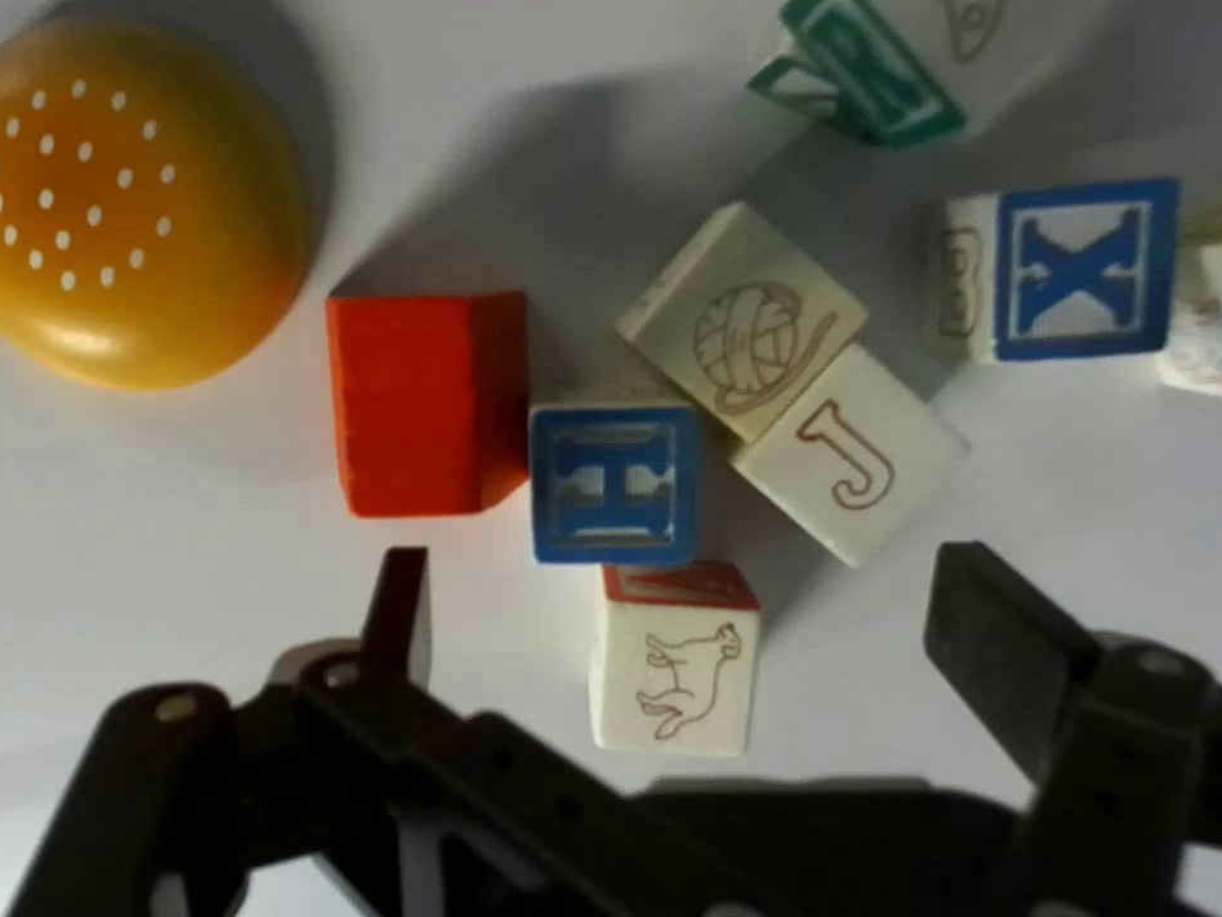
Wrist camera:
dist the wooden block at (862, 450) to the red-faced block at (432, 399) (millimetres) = 76
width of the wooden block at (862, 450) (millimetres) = 30
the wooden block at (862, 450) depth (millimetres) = 165
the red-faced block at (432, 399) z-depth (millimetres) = 162
